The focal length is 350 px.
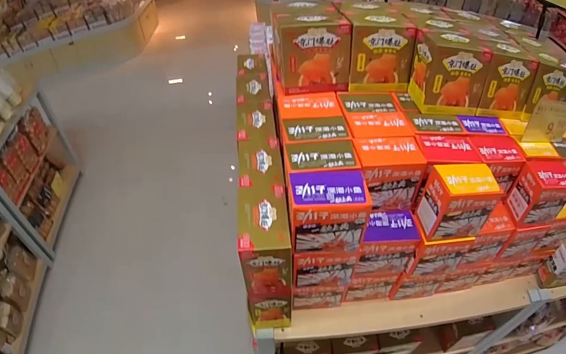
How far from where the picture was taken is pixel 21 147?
1.576 m

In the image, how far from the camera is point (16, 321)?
136.2 cm

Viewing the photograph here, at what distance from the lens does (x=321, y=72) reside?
27.15 inches

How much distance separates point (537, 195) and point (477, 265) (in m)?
0.234

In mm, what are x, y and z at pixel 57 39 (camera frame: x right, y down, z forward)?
(-2570, -1762, 3365)

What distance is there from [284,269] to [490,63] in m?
0.570

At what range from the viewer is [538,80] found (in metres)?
0.621

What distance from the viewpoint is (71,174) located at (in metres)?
2.222

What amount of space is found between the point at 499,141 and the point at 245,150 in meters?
0.525

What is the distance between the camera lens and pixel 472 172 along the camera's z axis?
555mm

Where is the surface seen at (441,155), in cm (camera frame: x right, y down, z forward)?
(28.4, -4.7, 58.8)

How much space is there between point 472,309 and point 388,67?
62.6 centimetres

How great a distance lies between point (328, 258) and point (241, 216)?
0.172 meters

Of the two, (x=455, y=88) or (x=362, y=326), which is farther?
(x=362, y=326)

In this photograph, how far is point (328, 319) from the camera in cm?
74.5

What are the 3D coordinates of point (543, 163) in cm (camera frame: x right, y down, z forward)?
(55.4, -5.1, 59.8)

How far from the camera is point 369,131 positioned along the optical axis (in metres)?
0.627

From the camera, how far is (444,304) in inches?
30.22

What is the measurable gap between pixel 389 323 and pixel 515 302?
1.362ft
